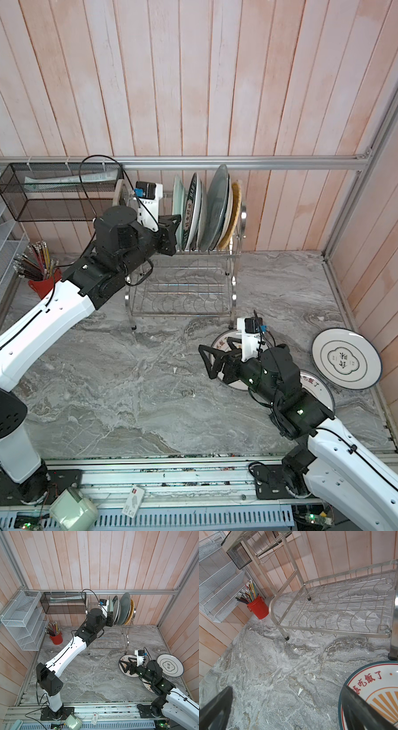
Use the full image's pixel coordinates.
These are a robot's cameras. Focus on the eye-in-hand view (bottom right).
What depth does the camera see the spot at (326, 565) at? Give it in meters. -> Approximately 0.549m.
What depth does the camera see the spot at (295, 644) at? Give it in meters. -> Approximately 0.413m.
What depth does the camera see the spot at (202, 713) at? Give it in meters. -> Approximately 0.056m.
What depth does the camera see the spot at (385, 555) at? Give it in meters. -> Approximately 0.443m.
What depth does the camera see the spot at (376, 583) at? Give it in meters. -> Approximately 0.431m.
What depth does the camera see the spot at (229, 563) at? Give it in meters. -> Approximately 0.558m.
